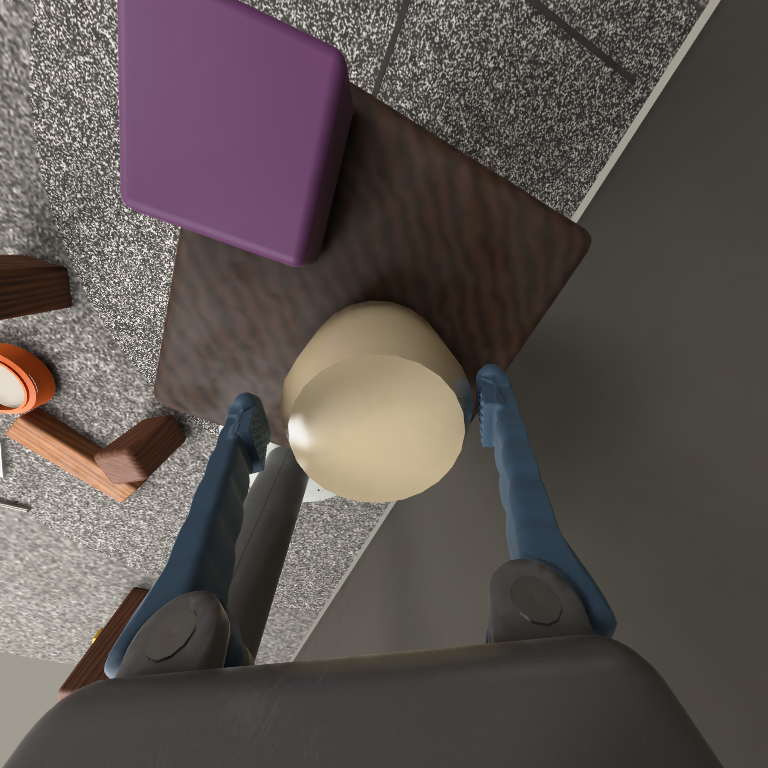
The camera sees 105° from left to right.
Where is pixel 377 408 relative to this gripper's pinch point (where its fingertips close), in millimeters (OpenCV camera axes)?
(5, 1, -34)

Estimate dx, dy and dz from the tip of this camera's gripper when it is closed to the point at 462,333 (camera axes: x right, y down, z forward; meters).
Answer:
(0.067, -0.049, 0.044)

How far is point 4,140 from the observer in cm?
71.0

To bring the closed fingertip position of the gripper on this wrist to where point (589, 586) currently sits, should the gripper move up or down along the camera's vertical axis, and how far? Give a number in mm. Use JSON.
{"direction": "down", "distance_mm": 33}

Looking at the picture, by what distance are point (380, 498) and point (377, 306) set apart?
0.117 meters

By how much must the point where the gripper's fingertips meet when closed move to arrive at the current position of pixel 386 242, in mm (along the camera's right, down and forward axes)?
(10, -104, 17)

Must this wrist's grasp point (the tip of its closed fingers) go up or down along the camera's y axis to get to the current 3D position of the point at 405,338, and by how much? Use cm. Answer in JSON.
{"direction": "up", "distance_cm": 3.2}

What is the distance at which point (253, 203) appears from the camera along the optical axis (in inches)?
5.49

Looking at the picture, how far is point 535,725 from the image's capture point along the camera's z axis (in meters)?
0.038

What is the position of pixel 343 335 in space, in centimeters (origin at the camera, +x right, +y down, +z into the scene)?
(-2.0, -2.4, 14.1)

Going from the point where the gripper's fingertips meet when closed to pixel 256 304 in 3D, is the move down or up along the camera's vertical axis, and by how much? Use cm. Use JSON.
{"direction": "up", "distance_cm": 6.7}

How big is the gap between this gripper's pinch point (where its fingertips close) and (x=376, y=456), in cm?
3.6

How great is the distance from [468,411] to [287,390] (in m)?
0.096

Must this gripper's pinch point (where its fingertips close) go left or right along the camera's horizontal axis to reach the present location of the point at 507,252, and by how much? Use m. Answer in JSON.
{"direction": "right", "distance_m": 0.092}

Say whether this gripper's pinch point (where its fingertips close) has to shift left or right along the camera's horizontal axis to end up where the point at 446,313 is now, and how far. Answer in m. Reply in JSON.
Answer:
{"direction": "right", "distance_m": 0.054}

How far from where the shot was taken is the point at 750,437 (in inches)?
13.34

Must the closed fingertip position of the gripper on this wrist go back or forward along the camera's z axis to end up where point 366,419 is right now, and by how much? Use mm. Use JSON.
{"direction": "back", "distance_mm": 32}

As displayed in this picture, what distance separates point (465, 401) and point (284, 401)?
0.094 m

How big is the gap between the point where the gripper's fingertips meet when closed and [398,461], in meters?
0.040

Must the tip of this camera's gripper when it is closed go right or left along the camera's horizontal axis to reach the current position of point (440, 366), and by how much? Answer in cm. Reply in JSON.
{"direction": "right", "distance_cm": 3.5}
